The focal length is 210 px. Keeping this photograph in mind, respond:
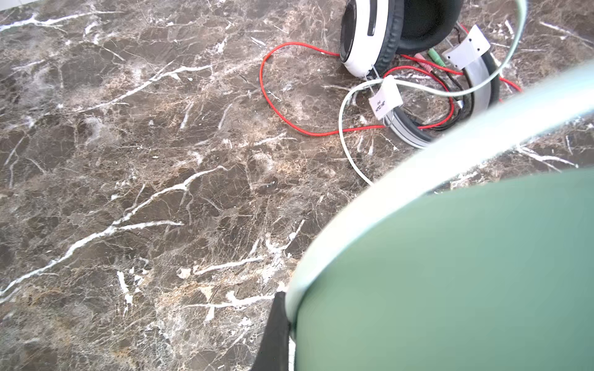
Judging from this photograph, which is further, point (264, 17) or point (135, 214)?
point (264, 17)

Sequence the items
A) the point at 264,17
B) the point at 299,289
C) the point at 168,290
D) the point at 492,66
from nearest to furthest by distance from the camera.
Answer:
the point at 299,289 → the point at 168,290 → the point at 492,66 → the point at 264,17

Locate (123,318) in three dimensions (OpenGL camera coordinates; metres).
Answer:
(-0.200, -0.145, -0.243)

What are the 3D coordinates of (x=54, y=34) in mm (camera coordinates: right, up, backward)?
(-380, 224, -329)

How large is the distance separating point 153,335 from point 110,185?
0.19 m

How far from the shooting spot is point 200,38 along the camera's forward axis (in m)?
0.33

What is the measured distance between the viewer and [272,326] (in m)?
0.07

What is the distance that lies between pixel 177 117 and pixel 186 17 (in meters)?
0.17

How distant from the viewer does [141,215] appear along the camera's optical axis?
0.27 meters

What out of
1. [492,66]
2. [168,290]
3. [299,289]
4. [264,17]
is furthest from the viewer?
[264,17]

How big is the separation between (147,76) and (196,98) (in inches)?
3.35

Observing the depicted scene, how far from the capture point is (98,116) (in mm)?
299

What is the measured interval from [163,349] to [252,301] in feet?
0.36

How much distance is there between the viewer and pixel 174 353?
0.24 meters

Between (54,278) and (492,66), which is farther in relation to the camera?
(492,66)

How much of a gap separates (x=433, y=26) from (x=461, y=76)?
0.297 feet

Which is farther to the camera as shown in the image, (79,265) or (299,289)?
(79,265)

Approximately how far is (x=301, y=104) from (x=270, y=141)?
2.77 inches

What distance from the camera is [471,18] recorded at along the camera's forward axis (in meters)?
0.34

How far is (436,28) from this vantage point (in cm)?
27.5

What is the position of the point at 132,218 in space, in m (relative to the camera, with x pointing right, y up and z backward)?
(-0.209, -0.039, -0.268)

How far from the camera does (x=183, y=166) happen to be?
283mm

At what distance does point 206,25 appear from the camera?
0.34 m
